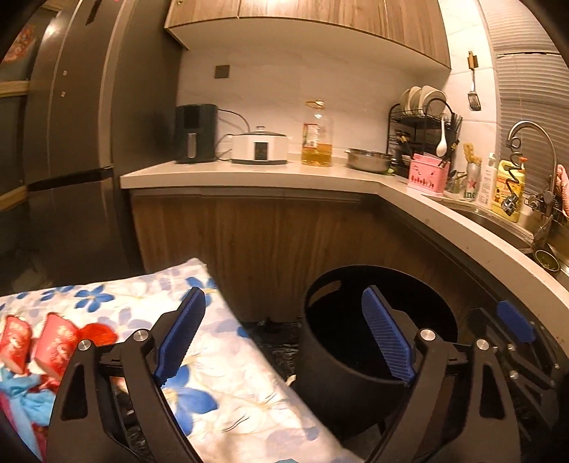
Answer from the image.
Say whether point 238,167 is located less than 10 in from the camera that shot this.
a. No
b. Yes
a.
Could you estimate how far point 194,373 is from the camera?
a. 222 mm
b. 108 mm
a.
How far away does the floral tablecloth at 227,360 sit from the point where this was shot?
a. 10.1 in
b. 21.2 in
a.
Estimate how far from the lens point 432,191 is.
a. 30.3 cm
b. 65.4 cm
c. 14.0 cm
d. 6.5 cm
b.
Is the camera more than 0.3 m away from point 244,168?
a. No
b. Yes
b.
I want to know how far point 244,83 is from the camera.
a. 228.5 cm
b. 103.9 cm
b.
